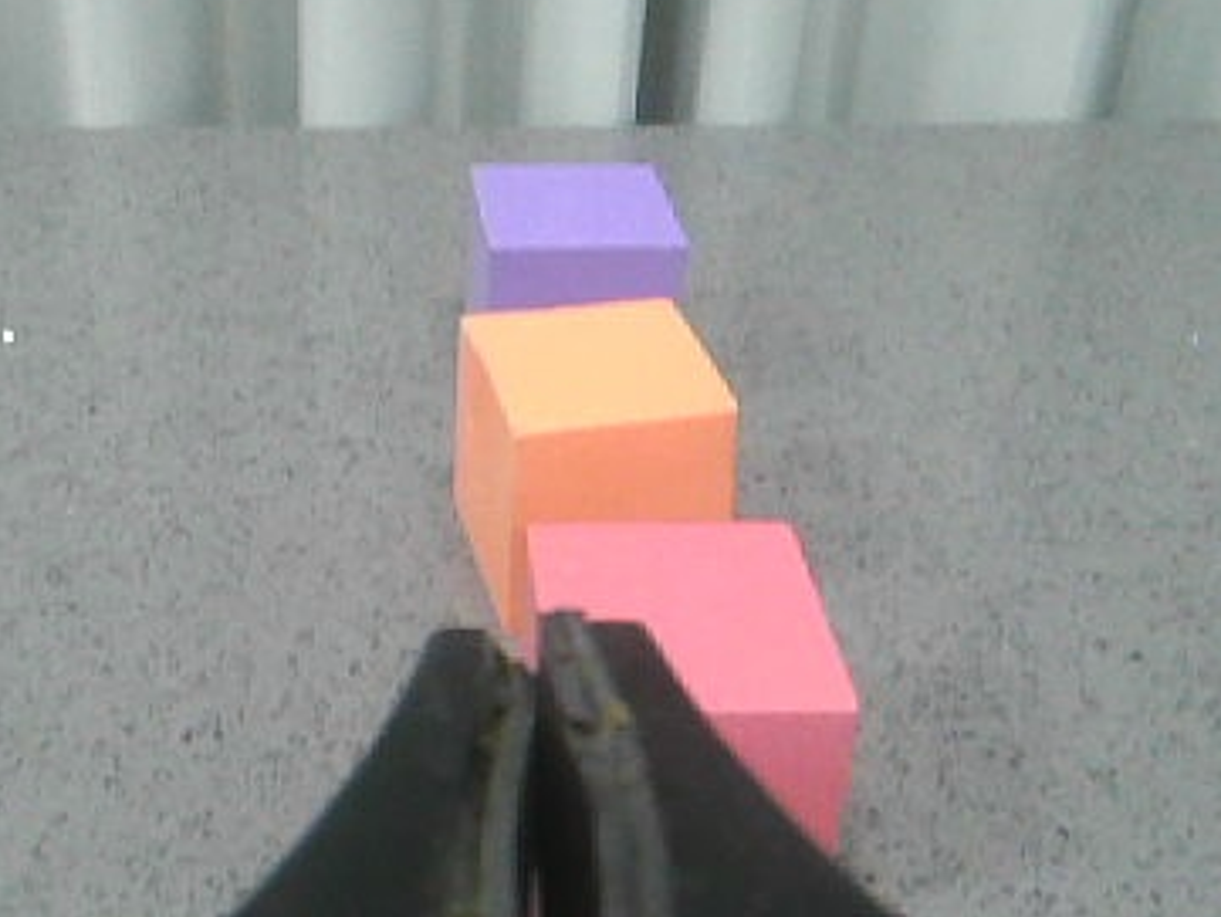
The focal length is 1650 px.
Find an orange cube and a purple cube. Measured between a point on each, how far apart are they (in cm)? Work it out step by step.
Orange cube: pixel (600, 414), depth ≈ 40.4 cm
Purple cube: pixel (569, 231), depth ≈ 49.5 cm
Offset in the image plane ≈ 5.2 cm
Depth offset = 49.5 − 40.4 = 9.1 cm
Distance = √(offset in the image plane² + depth offset²) = √(5.2² + 9.1²) = 10.5 cm
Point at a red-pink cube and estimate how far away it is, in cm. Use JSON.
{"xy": [725, 600], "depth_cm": 34.3}
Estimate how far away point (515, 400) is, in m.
0.407
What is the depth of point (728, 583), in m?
0.349
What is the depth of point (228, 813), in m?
0.367
